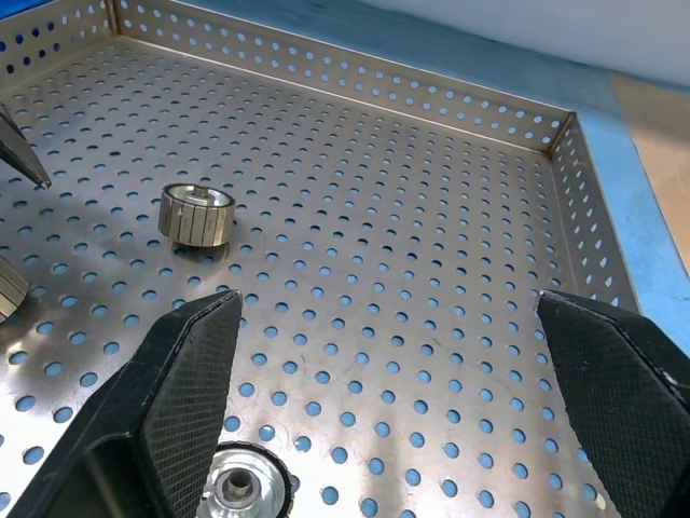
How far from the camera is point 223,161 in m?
0.277

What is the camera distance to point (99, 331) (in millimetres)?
185

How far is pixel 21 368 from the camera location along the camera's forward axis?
0.169 m

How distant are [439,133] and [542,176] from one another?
0.089 meters

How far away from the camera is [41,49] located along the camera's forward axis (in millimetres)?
305

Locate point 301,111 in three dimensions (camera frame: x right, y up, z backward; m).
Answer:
(-0.029, 0.118, -0.338)

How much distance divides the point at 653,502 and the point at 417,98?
0.342 metres

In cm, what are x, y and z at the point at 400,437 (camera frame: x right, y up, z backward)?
(2.7, -7.5, -17.9)

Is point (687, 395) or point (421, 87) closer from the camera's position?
point (687, 395)

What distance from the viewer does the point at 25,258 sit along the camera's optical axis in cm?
20.3

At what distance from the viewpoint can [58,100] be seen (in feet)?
0.954

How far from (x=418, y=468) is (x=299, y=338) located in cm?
7.6

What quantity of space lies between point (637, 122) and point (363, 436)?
0.451 m

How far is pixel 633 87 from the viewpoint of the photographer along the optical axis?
0.495 metres

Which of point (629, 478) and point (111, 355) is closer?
point (629, 478)

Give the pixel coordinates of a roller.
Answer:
(246, 485)

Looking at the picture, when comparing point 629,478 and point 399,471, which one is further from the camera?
point 399,471

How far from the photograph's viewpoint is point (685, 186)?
362mm
